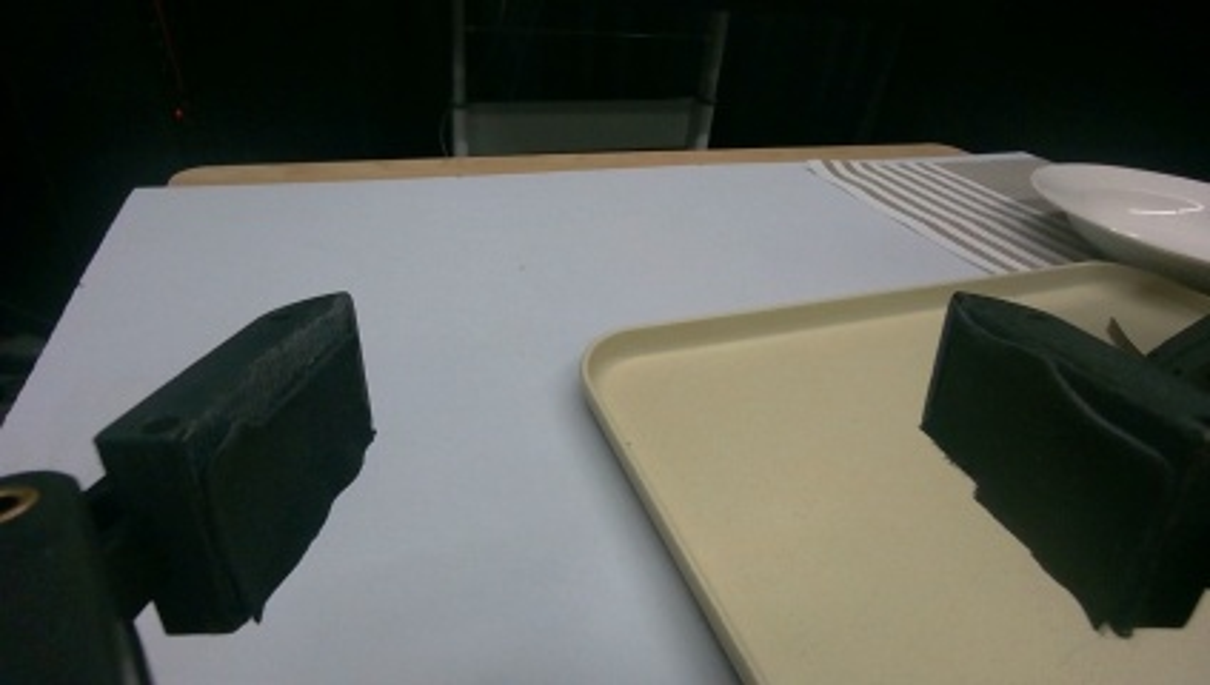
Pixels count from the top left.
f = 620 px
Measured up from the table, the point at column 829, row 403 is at 0.0 centimetres.
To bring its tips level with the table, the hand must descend 10.3 centimetres.
